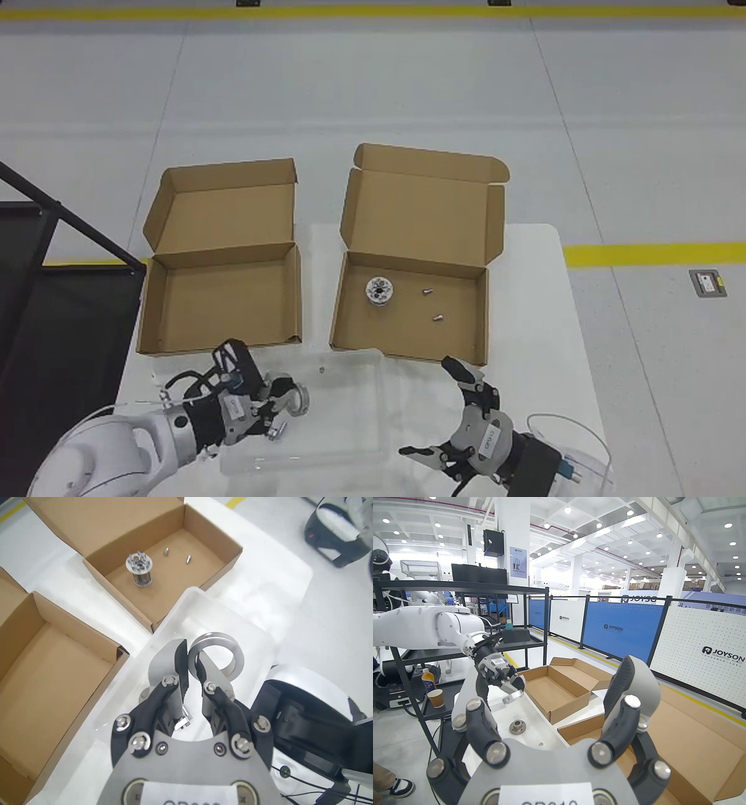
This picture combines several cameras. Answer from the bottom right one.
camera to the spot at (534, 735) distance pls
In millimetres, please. I'd say 423mm.
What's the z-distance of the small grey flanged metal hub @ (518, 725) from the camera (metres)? Depth: 0.440m.
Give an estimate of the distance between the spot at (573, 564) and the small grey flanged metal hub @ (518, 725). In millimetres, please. I'd say 6086mm.
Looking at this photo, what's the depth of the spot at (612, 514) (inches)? That's 124.4in.
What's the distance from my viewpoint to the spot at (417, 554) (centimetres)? 413.2cm, roughly.
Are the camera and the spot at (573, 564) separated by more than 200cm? yes
